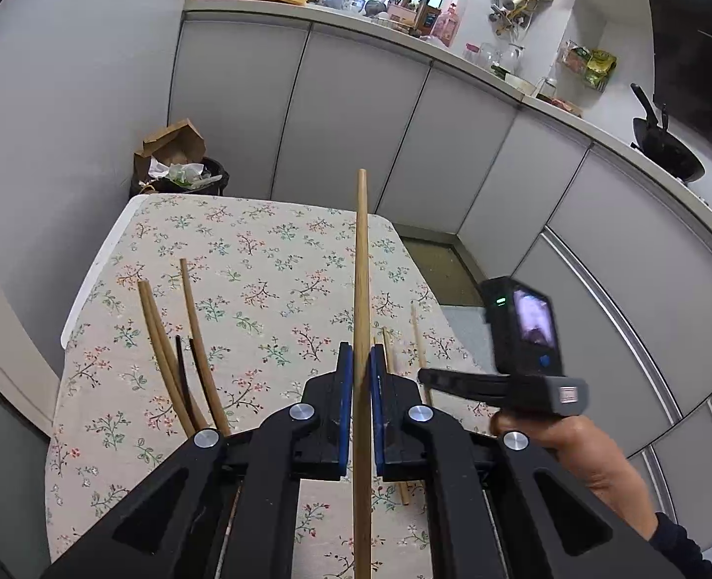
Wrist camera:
1. the depth at point (558, 287)? Measure in centimetres. Round it. Return JSON.
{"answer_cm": 79}
2. In this picture, how far from the camera is point (476, 407)? Measure in centimetres. Round it. Return JSON.
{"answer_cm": 39}
3. From where this photo was taken, how far away is point (480, 106)? Measure in centimetres. Round it. Return JSON.
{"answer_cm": 91}
4. depth from camera for point (217, 353)
Measure in centimetres. Round it. Return JSON.
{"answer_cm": 35}
5. What is the Euclidean distance between point (483, 46) and point (396, 448)? Measure in centimetres. Round it. Return JSON.
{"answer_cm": 178}
